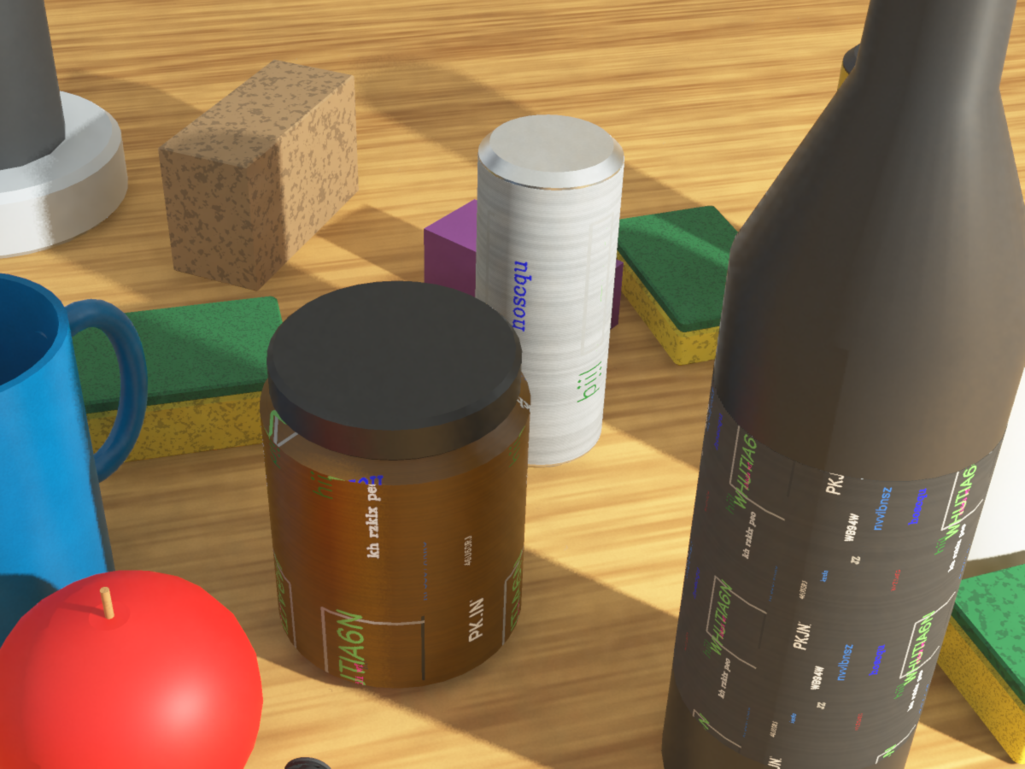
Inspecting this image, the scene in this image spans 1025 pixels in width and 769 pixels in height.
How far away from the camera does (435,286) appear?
473mm

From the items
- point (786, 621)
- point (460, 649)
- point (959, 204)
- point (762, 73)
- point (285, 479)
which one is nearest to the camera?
point (959, 204)

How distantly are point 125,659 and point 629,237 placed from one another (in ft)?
1.172

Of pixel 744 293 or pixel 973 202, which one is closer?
pixel 973 202

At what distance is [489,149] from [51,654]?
0.230 m

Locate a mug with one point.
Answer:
(55, 443)

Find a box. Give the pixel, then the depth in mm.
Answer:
[260,173], 649 mm

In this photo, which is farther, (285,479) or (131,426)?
(131,426)

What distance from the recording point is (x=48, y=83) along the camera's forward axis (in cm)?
69.4

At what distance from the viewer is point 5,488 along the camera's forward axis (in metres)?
0.444

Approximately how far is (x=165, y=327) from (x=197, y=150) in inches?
3.89

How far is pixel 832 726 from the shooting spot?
397mm

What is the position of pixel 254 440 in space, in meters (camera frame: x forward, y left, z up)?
(0.581, 0.105, -0.023)

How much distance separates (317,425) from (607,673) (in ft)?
0.472

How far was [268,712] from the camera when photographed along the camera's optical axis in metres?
0.473

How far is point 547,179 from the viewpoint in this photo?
19.59 inches

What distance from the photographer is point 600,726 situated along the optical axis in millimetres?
472

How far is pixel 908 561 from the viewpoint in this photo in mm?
362

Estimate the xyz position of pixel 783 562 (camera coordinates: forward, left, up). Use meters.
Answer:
(0.368, -0.070, -0.046)
